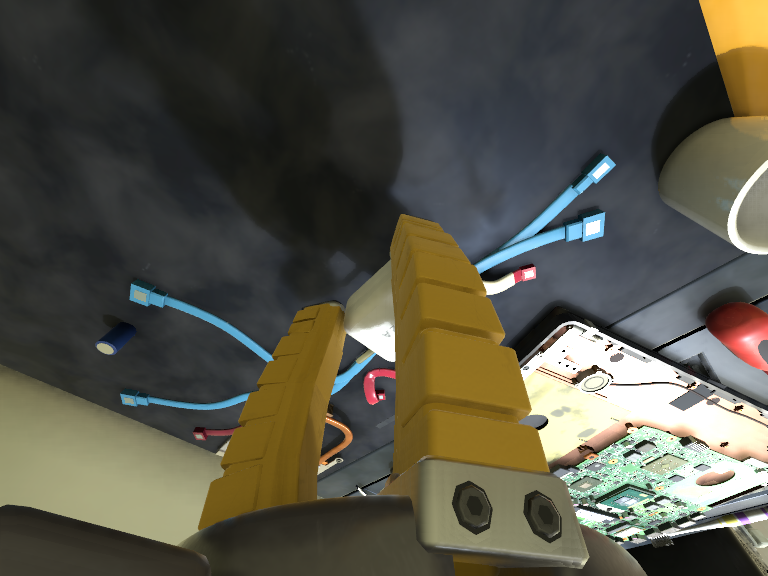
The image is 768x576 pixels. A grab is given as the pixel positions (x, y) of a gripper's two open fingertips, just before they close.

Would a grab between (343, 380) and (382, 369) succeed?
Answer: No

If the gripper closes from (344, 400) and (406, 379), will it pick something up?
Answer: Yes

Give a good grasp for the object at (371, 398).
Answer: [[354, 392], [391, 381]]

